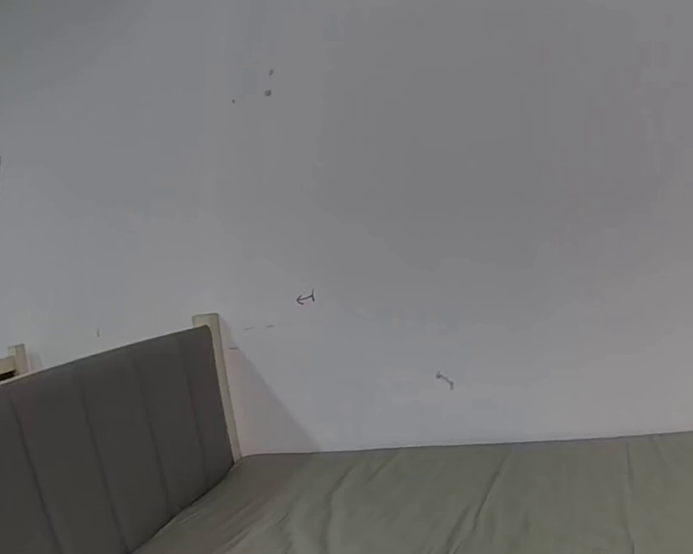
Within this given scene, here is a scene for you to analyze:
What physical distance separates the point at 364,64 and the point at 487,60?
29.9 cm

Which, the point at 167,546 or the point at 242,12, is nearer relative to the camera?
the point at 167,546

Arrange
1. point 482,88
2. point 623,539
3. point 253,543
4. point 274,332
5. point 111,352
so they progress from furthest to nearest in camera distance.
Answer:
point 274,332, point 482,88, point 111,352, point 253,543, point 623,539

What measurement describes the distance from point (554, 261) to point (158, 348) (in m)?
0.90

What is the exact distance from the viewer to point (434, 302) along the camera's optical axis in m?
1.11

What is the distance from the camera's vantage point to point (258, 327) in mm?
1248

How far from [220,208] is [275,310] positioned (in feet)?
1.03

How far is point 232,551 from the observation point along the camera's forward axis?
721 mm

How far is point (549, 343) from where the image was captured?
1033 mm

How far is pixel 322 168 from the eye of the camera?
3.922 feet

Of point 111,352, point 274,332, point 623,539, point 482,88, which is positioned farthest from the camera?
point 274,332

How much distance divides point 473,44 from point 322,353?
2.772 feet

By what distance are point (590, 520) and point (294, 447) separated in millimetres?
811

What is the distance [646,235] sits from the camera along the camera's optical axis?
0.96 metres

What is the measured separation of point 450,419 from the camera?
1103 millimetres

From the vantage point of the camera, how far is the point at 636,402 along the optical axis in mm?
965

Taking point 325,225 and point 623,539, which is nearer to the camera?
point 623,539

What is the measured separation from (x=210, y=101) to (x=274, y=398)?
0.82 meters

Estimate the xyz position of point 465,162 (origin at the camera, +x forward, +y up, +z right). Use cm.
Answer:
(109.3, 27.5, 26.2)

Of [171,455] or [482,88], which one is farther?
[482,88]

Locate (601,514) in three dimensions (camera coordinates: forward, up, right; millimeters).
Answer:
(629, -388, 404)

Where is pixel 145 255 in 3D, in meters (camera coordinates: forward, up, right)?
(1.355, 0.085, -0.589)

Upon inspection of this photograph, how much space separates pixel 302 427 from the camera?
3.996 feet
